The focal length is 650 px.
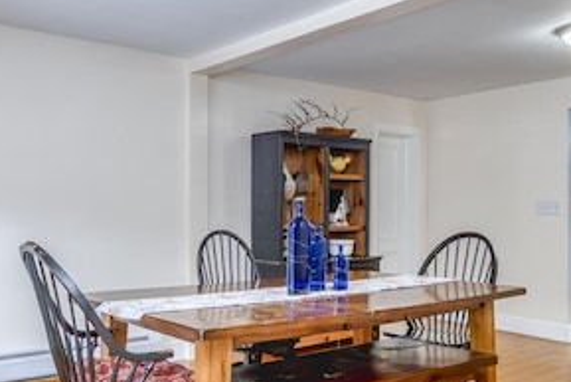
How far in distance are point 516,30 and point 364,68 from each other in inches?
54.4

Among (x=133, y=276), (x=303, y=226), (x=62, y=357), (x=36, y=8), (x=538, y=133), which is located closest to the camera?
(x=62, y=357)

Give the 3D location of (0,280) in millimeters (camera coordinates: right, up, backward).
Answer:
(-1678, -534, -3961)

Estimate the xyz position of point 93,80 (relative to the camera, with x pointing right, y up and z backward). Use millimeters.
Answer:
(-1230, 711, -4336)

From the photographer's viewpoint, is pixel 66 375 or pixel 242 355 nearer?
pixel 66 375

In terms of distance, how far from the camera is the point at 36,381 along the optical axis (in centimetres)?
402

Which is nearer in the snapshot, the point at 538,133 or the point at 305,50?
the point at 305,50

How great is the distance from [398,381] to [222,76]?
315 cm

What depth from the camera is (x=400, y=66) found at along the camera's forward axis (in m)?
4.91

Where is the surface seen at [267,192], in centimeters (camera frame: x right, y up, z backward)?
(-12, -2, -491)

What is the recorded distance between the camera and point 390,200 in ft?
20.2

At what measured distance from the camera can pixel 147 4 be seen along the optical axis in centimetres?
353

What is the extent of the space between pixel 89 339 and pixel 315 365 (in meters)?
0.98

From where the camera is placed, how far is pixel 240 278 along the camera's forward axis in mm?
4480

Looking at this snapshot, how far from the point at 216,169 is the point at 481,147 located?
251 cm

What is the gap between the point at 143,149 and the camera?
452 cm

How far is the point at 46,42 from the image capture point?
13.7 feet

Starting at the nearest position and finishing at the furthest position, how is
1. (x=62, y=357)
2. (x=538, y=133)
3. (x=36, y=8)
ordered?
1. (x=62, y=357)
2. (x=36, y=8)
3. (x=538, y=133)

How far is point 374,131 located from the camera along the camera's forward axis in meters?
6.04

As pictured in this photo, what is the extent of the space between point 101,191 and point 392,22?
2.14 m

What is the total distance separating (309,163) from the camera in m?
5.16

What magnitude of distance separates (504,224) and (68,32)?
3.83 m

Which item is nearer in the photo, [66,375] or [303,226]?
[66,375]
